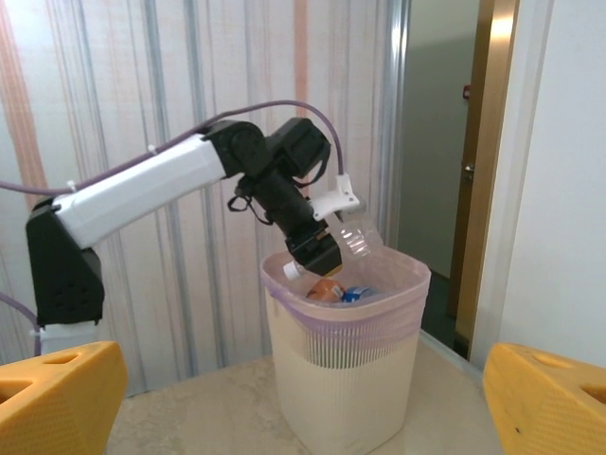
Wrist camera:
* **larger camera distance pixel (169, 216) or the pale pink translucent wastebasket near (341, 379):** pixel (169, 216)
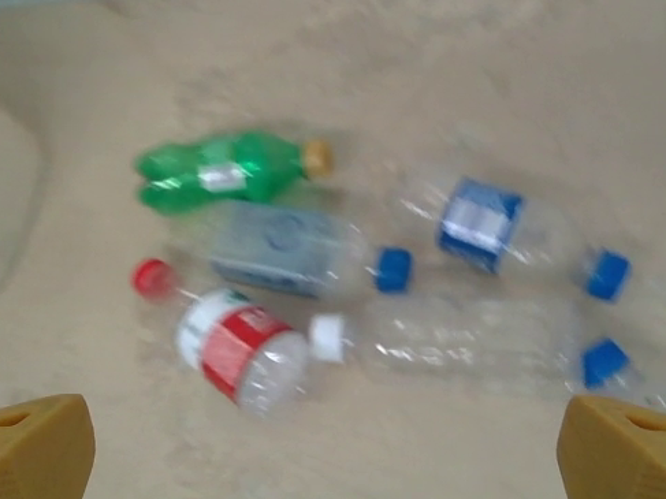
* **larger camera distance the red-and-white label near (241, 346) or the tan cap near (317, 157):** the tan cap
